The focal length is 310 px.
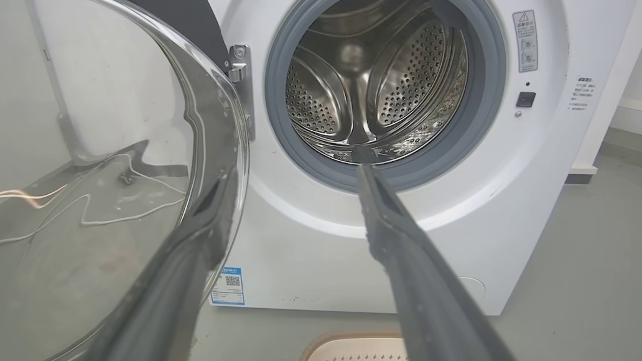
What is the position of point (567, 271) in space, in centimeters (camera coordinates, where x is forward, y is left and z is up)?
(81.8, -64.0, -23.5)

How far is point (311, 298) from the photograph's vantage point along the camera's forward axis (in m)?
0.636

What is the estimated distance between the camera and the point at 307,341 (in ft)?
2.046

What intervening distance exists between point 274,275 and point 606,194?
126.2 cm

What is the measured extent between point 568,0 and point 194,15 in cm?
44.3

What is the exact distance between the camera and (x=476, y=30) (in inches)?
15.50

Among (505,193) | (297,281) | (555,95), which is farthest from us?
(297,281)

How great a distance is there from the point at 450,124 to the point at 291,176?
272mm

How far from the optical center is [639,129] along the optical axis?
139.1 cm

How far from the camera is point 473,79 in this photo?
1.474 ft

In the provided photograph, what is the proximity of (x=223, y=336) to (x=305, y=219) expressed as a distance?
314 mm

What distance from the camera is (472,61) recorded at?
17.12 inches

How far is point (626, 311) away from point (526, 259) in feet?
1.260

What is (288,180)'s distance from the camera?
1.674 ft

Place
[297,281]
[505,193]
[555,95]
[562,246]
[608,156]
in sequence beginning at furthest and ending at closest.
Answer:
[608,156] → [562,246] → [297,281] → [505,193] → [555,95]

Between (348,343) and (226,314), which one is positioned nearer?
(348,343)

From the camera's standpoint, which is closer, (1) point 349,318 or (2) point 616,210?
(1) point 349,318

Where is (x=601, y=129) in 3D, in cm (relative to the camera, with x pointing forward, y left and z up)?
(107.8, -99.6, 17.9)

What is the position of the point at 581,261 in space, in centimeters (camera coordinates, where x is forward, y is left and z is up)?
(85.0, -70.4, -22.0)

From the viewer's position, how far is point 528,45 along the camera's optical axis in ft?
1.324

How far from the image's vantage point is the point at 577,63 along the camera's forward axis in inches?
15.61

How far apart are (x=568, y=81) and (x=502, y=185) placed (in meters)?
0.174

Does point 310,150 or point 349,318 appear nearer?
point 310,150
